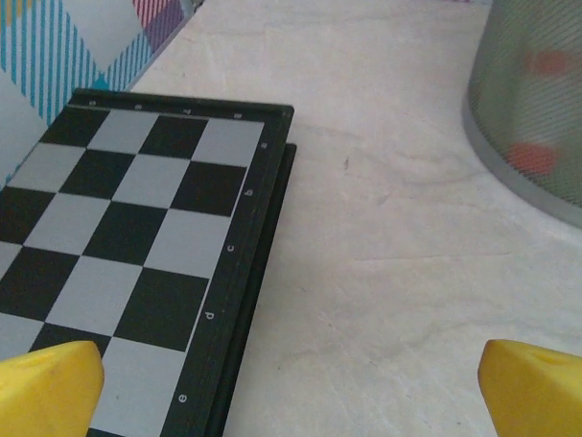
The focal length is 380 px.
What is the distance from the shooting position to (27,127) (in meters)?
0.329

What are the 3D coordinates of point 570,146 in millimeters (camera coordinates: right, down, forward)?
(158, -41, 213)

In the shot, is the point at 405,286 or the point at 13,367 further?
the point at 405,286

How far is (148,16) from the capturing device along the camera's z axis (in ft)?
1.448

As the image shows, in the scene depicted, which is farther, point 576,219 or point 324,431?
point 576,219

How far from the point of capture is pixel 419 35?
37.9 cm

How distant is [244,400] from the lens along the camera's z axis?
0.675ft

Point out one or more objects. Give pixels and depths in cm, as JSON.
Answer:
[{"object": "bin", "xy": [542, 113], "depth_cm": 21.7}, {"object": "chessboard", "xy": [129, 229], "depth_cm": 22.3}]

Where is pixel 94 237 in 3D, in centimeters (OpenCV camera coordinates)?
(-11.7, 1.1, 22.1)

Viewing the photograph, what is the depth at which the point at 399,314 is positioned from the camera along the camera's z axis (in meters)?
0.227

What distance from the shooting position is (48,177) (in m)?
0.250

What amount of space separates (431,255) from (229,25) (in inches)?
12.98

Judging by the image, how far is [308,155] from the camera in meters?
0.301

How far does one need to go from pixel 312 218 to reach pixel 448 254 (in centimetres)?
9.4

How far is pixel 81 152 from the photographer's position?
0.857 feet

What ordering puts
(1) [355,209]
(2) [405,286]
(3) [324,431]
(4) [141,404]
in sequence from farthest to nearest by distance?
1. (1) [355,209]
2. (2) [405,286]
3. (3) [324,431]
4. (4) [141,404]

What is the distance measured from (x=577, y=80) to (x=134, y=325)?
0.846ft

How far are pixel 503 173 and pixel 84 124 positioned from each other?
1.006ft
